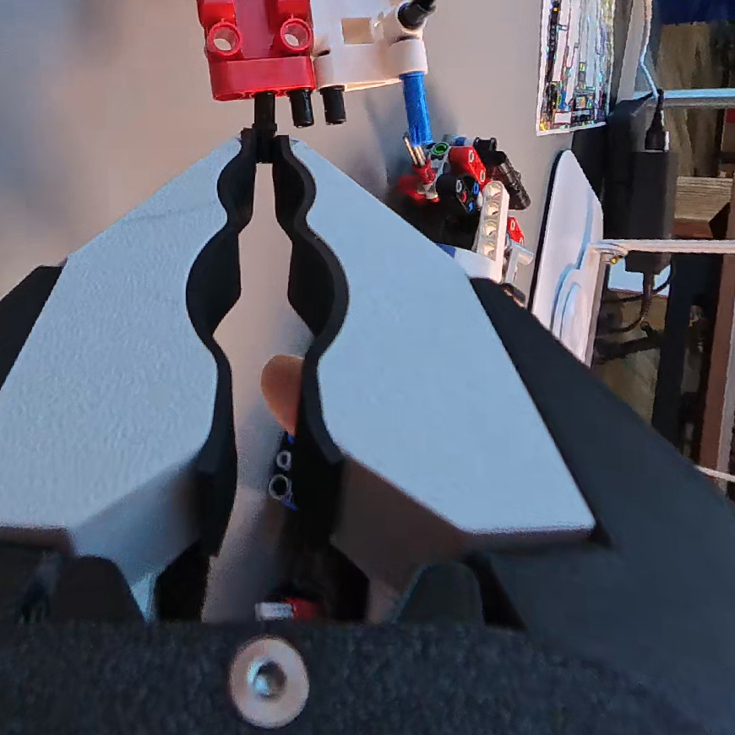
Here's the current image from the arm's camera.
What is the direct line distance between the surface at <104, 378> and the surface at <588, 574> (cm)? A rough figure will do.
Around 5cm
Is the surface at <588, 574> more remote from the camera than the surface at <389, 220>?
No
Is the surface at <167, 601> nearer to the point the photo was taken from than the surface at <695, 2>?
Yes
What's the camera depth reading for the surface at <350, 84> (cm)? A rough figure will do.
Around 14cm
